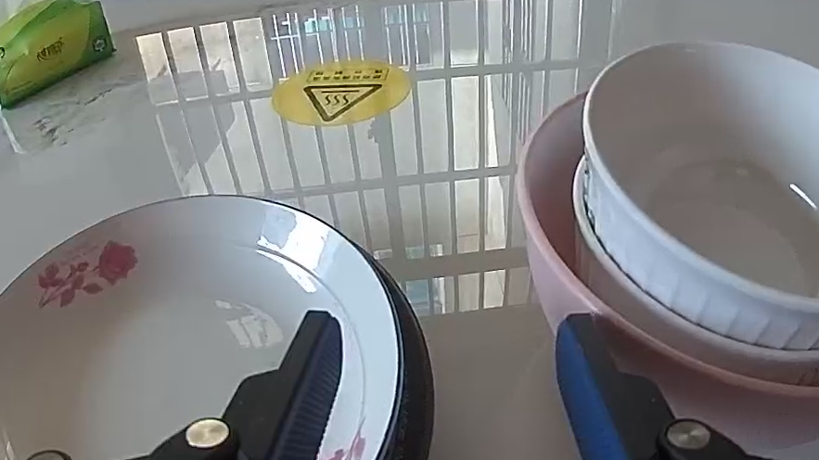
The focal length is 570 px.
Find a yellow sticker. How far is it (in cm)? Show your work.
Pixel: (340, 91)
Edges: (269, 105), (412, 83)
Size in the image = √((412 − 269)² + (105 − 83)²) = 145 px
Real size ≈ 10.0 cm
Distance from the camera = focal length × real size / size in the image = 570 × 10.0 / 145 = 39.3 cm
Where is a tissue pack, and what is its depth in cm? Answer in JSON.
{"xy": [43, 56], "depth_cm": 41.7}
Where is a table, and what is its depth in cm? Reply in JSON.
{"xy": [504, 458], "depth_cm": 16.8}
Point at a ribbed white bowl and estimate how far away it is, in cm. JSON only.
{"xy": [763, 199], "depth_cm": 17.9}
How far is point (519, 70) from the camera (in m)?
0.398
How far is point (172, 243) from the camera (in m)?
0.214
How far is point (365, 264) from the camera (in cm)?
18.5
